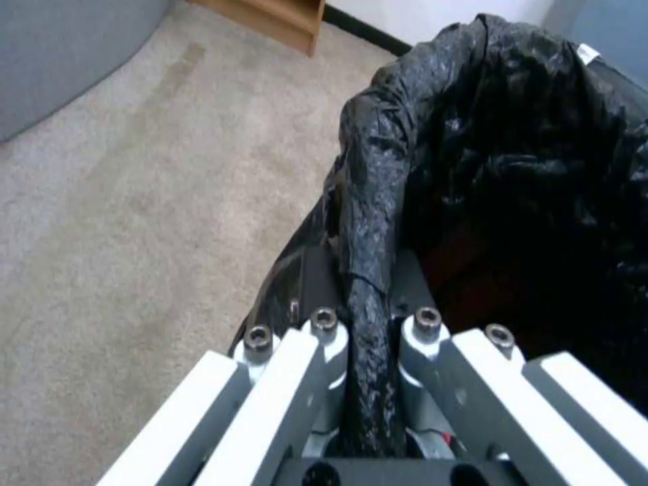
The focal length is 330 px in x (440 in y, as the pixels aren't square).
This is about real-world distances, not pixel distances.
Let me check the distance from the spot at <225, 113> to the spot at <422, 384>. Approximately 722mm.
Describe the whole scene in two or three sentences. A gripper with white and grey metal fingers straddles the rim of a container lined with a shiny black plastic bag. The inside of the container is mostly dark, with a faint reddish patch. Around it are a beige carpet with some darker marks, a grey surface at the upper left, and the bottom of a piece of wooden furniture near a pale wall.
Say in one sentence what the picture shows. A gripper is closing around the edge of a black plastic bag that lines an open container on a carpeted floor.
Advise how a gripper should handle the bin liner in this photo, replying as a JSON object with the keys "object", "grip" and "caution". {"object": "black plastic bin liner", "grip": "pinch the bunched rim between the fingers and keep a steady hold", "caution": "move slowly, since thin plastic can tear or slip"}
